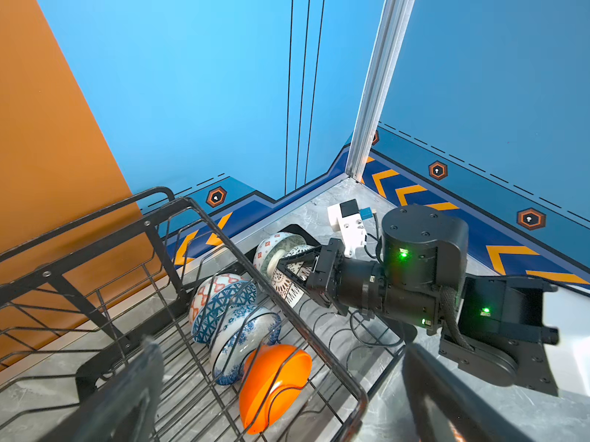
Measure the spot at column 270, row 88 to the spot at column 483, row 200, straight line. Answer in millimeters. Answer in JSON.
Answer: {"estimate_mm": 522}
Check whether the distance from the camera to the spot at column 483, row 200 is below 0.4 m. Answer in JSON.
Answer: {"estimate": false}
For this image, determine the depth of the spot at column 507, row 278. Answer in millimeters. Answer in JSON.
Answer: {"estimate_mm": 247}
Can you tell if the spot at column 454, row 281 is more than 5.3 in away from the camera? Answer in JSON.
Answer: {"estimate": true}
